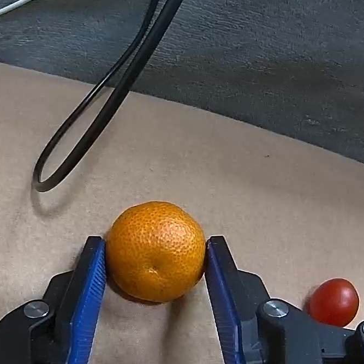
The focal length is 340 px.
Quick one: is the mandarin located at (155, 250) under 5 centimeters wide? (Y/N)
Answer:
Y
